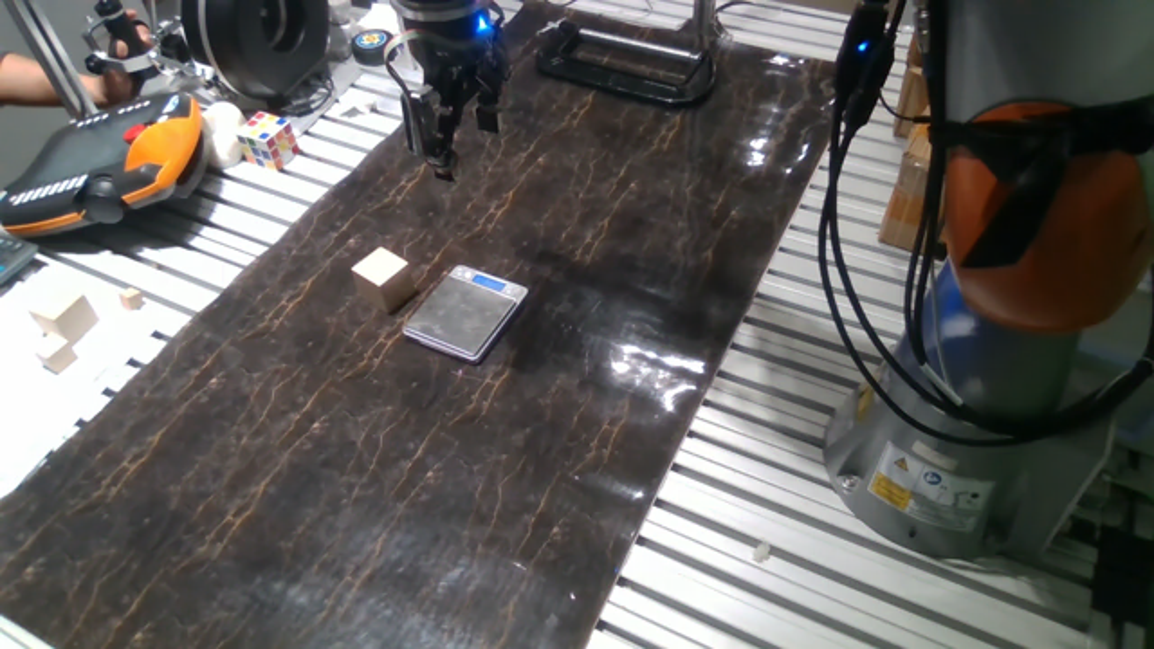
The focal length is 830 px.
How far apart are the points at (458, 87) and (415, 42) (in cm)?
5.7
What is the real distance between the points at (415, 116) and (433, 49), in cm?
6.0
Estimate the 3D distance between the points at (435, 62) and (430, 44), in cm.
1.7
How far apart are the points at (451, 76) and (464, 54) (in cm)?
3.4
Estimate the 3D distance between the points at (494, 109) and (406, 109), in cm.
13.0
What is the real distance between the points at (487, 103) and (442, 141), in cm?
9.6
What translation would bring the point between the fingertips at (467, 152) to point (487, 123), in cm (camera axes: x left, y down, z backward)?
-1.8, -3.4, -2.0
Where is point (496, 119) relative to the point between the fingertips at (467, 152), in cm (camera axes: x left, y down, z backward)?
-2.8, -3.6, -1.0
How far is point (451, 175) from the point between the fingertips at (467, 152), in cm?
4.7
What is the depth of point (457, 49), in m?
0.721
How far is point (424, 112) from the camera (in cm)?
73.3
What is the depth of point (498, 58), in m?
0.819
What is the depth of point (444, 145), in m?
0.779
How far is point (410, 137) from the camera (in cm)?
76.0
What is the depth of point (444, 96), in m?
0.755
